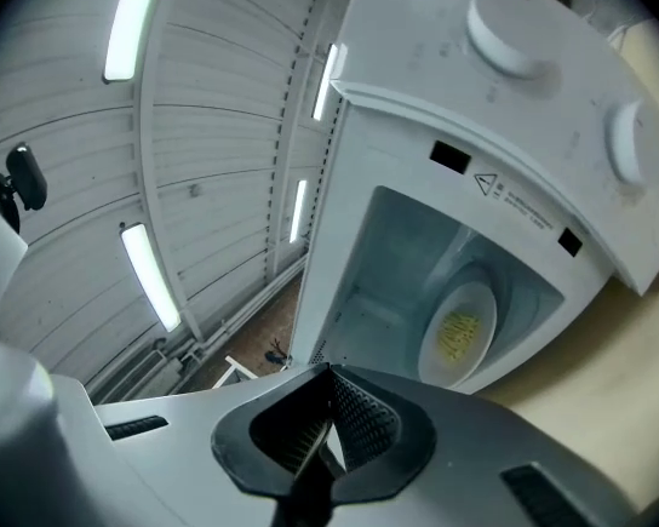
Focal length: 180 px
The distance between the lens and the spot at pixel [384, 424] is 5.9 centimetres.
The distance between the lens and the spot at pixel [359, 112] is 9.3 centimetres.
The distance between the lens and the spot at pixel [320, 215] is 13.8 centimetres.
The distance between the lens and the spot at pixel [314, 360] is 27.5 centimetres.
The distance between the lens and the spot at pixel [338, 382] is 8.9 centimetres.
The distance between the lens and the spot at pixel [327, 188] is 12.6 centimetres.
